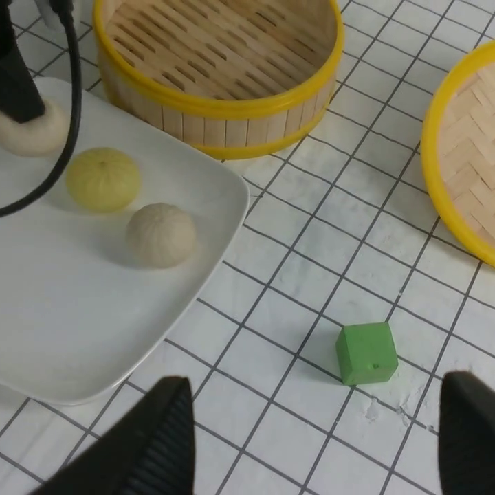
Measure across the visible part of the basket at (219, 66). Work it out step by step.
Real size: about 20.3 cm
Edge pixels: (102, 79), (335, 79)
Size in the image = 335 - 102 = 233 px
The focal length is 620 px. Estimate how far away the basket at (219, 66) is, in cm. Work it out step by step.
Depth = focal length * real size / size in the image = 620 * 20.3 / 233 = 54.0 cm
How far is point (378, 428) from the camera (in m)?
0.45
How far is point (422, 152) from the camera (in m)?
0.52
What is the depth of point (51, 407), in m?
0.43
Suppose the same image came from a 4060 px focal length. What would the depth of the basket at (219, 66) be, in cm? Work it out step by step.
Depth = focal length * real size / size in the image = 4060 * 20.3 / 233 = 353.7 cm
